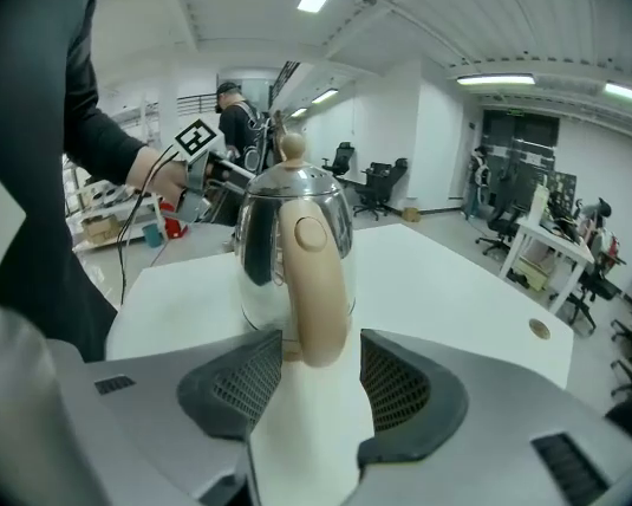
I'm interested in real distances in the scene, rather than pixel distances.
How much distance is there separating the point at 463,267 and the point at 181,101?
976.6cm

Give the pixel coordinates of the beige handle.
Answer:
[316,286]

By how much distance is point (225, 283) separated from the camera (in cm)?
33.9

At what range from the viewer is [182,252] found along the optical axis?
1970 mm

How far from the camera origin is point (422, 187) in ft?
9.62

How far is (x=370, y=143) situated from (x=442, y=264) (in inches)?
155.62

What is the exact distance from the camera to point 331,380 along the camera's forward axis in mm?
191

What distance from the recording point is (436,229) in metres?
2.63

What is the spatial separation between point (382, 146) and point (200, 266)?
3.87 metres

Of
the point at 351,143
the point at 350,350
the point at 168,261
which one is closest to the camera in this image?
the point at 350,350

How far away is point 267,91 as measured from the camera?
576.8 centimetres

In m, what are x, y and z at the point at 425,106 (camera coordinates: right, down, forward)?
(1.854, -2.435, 2.178)

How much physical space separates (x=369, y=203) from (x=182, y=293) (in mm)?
3444

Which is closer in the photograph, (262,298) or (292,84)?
(262,298)

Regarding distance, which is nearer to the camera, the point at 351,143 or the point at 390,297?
the point at 390,297

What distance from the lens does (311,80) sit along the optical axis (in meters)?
3.14

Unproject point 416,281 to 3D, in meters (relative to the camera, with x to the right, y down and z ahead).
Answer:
(0.213, 0.063, 0.349)

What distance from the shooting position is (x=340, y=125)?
4.13m
